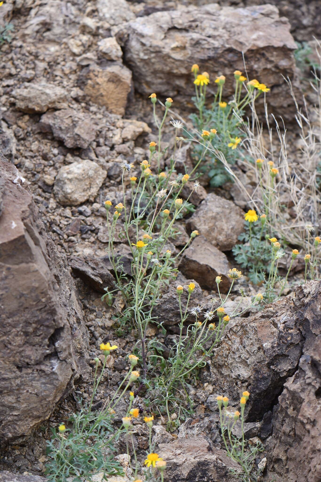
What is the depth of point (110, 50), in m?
4.695
